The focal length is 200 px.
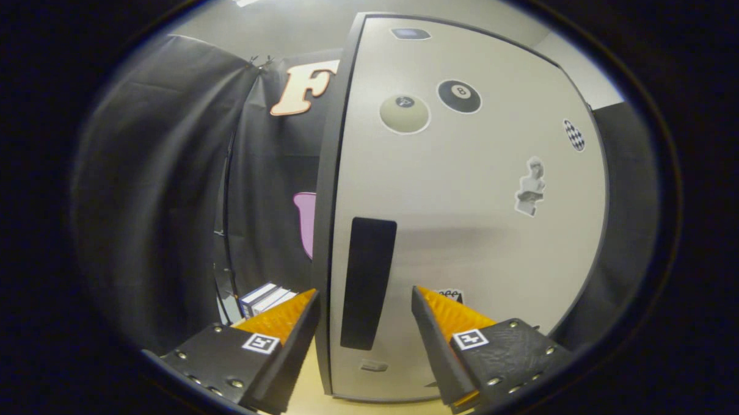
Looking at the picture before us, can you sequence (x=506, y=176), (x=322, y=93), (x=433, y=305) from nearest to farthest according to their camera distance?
(x=433, y=305) → (x=506, y=176) → (x=322, y=93)

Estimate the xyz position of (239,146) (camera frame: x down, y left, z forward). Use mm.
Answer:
(-244, 441, 550)

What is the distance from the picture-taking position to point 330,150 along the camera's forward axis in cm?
14.9

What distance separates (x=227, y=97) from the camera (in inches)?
18.65

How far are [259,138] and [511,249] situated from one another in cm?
71.3

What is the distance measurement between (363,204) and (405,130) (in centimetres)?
7.4

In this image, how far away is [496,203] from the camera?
0.137 m

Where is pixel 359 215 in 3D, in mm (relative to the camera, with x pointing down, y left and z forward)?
(7, 8, 150)

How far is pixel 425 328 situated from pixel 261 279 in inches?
26.23

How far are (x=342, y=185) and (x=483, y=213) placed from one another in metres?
0.112

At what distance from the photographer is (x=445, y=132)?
0.461ft

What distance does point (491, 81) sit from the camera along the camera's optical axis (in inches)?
5.19

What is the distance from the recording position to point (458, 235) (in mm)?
141

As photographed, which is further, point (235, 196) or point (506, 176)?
point (235, 196)

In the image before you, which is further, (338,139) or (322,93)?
(322,93)

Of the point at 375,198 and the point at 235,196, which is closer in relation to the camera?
the point at 375,198

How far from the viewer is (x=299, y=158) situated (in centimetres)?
54.8

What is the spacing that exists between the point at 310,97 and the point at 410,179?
57.6cm

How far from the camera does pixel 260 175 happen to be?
22.24 inches

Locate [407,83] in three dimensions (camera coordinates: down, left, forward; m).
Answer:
(-0.125, -0.033, 0.142)

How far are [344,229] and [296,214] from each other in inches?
17.67

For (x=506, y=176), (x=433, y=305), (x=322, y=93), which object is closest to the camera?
(x=433, y=305)

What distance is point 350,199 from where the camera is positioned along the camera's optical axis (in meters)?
0.150
